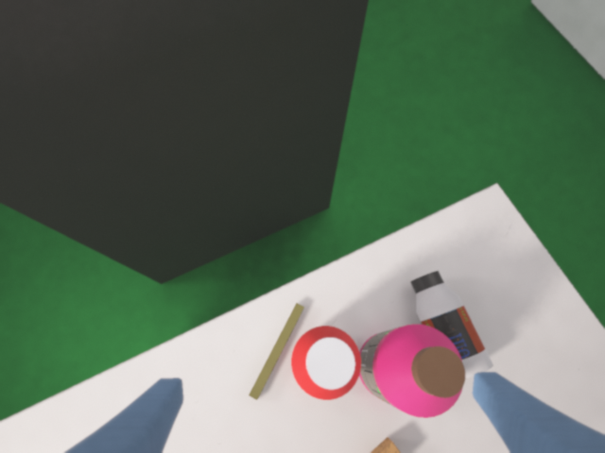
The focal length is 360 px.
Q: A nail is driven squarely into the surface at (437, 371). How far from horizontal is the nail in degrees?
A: approx. 90 deg
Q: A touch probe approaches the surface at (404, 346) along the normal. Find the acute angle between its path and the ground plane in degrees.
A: approx. 34 deg
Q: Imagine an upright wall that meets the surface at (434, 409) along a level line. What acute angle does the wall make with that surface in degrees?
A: approx. 35 deg
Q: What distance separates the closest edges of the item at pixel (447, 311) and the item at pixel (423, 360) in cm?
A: approx. 1 centimetre
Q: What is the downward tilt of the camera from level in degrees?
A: approx. 70 deg
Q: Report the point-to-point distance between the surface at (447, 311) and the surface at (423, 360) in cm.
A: approx. 12 centimetres
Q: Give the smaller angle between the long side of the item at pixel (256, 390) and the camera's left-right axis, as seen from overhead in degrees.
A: approx. 63 deg
